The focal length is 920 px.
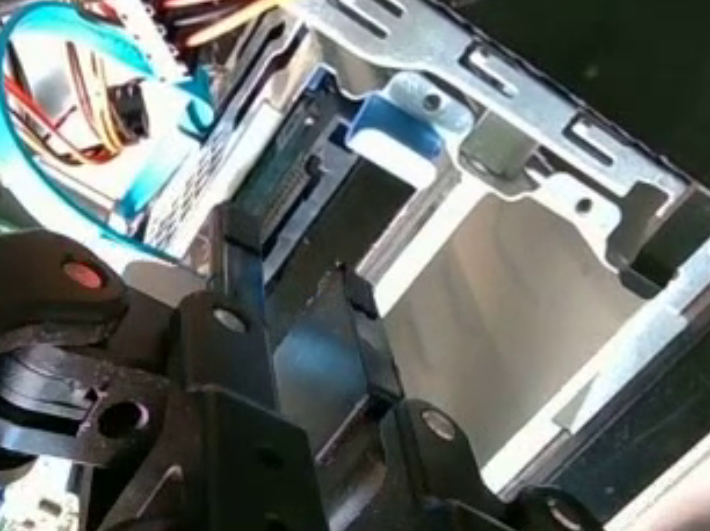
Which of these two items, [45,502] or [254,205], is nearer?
[254,205]

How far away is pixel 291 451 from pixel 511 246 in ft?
0.662

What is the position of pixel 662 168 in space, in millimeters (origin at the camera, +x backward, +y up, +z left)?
(-167, 16, -52)

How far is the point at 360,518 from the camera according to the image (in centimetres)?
11.8

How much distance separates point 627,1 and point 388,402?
7.0 centimetres

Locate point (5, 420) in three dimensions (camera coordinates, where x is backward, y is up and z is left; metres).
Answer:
(-0.105, -0.019, 0.042)

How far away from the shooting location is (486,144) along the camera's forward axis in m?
0.182

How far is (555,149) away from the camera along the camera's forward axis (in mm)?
164

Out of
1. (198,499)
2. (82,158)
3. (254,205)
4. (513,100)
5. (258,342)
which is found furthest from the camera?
(82,158)

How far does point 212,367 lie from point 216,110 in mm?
131

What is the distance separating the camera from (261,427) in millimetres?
95

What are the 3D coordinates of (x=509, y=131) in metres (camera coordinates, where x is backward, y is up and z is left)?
(-0.180, 0.025, -0.028)

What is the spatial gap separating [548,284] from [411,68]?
0.376 ft

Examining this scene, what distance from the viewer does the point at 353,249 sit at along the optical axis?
18.5 cm

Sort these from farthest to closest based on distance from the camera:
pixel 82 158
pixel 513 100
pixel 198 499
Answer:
pixel 82 158 → pixel 513 100 → pixel 198 499

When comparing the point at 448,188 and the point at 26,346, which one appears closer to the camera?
the point at 26,346

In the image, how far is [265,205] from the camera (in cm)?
18.2

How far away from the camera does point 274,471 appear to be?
0.293ft

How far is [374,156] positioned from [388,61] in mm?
19

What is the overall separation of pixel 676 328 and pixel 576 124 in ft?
0.154

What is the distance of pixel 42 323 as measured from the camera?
0.101 metres

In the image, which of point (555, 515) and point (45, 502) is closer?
point (555, 515)

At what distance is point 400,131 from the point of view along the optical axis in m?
0.166
